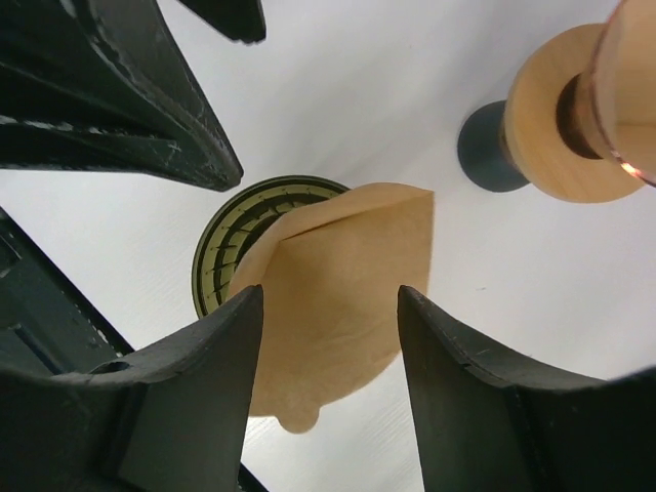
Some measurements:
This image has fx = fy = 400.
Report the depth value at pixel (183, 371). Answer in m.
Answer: 0.074 m from the camera.
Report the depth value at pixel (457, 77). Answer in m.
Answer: 0.401 m from the camera.
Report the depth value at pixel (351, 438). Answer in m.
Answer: 0.422 m from the camera.
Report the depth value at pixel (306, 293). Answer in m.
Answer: 0.176 m from the camera.
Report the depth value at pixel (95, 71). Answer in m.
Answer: 0.076 m from the camera.
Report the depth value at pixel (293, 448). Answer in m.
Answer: 0.420 m from the camera.
